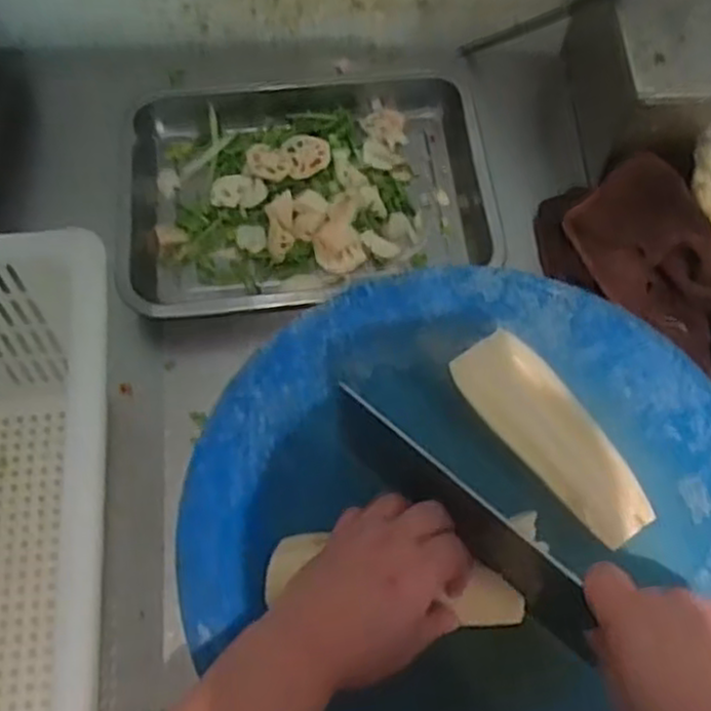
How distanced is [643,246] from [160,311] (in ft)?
1.397

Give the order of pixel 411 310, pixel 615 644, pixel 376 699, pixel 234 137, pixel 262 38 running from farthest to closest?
pixel 262 38
pixel 234 137
pixel 411 310
pixel 376 699
pixel 615 644

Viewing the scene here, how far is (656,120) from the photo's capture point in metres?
0.656

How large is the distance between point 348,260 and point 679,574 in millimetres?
373

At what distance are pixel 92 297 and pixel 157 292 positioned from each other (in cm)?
19.6

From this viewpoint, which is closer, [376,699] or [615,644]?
[615,644]

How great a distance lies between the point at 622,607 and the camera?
0.402 m

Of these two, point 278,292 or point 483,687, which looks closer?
point 483,687

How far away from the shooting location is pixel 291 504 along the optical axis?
552mm

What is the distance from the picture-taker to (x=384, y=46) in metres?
0.849

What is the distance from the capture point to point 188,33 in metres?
0.831

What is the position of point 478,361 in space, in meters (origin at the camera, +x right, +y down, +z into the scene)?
(0.089, 0.004, 0.549)

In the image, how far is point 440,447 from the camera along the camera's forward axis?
0.570m

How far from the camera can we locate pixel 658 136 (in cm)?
66.9

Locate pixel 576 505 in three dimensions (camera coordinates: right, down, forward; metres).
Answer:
(0.151, 0.102, 0.519)

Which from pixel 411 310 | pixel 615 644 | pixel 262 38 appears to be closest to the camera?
pixel 615 644

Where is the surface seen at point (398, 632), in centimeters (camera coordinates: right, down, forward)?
(2.4, 15.4, 42.6)

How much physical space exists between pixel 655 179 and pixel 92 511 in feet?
1.817

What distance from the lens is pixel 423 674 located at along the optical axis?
502 millimetres

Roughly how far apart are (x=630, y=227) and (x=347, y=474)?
347mm

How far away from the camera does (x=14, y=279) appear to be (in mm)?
549

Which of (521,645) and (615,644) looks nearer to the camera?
(615,644)

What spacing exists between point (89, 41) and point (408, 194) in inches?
16.12
